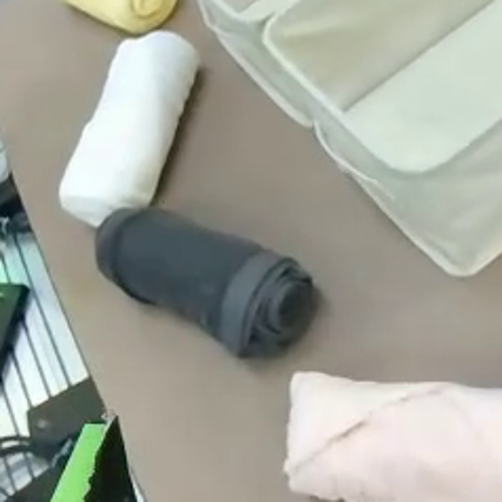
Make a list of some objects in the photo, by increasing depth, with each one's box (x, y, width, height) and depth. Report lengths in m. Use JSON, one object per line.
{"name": "dark gray rolled towel", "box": [97, 209, 219, 150], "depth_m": 0.555}
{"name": "white rolled towel", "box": [59, 32, 141, 196], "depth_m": 0.686}

